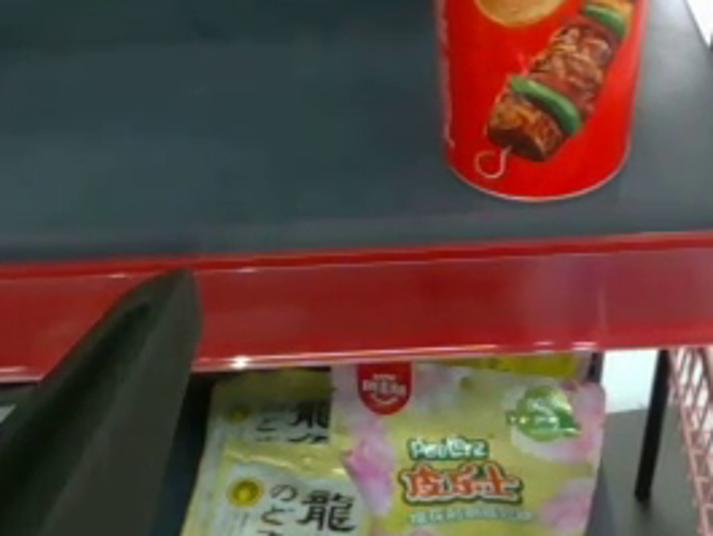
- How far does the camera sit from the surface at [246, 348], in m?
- 0.302 m
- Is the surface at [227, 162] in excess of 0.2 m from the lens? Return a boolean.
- true
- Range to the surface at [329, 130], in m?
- 0.340 m
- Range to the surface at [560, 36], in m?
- 0.253 m
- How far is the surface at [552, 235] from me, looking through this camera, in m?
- 0.287 m
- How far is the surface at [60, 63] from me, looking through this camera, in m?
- 0.396 m
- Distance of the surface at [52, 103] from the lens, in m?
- 0.371 m
